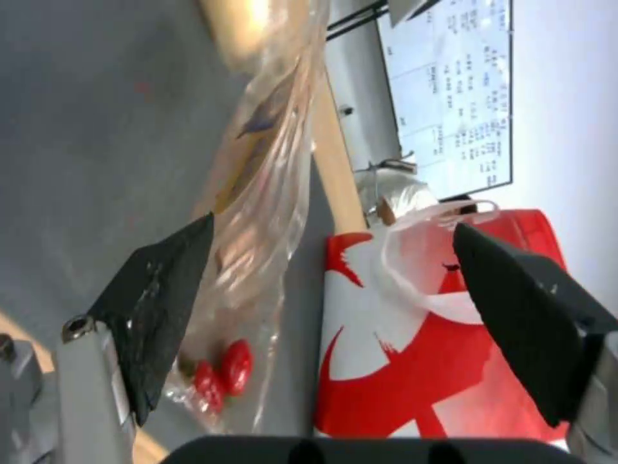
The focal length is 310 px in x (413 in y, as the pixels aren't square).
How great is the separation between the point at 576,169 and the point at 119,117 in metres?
3.475

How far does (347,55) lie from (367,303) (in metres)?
2.741

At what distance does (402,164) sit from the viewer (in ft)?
7.525

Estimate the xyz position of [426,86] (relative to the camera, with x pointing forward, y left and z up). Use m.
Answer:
(2.710, -1.026, 0.962)

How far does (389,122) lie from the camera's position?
3062 millimetres

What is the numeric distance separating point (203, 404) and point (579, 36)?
10.069 ft

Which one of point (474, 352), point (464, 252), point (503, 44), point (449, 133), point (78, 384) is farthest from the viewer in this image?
point (449, 133)

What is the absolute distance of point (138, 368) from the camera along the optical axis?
7.7 centimetres

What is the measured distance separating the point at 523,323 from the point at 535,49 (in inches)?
116.20

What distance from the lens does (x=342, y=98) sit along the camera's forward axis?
3.011 metres

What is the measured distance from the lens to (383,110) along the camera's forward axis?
3.010 m

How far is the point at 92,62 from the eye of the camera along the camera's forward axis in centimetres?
17.4

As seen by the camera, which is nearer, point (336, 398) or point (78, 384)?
point (78, 384)

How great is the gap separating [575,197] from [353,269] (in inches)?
130.29

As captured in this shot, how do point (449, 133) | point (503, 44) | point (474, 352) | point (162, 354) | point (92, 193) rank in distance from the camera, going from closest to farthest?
point (162, 354) → point (92, 193) → point (474, 352) → point (503, 44) → point (449, 133)

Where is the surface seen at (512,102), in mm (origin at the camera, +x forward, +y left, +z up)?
(2532, -1668, 804)

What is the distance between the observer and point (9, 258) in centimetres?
12.9

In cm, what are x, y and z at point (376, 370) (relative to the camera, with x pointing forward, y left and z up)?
(33.4, -7.2, -11.0)

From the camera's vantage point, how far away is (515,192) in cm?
289.2

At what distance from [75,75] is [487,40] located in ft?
9.464

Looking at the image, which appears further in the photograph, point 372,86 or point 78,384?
point 372,86

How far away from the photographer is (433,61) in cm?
259.3

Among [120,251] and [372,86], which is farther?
[372,86]
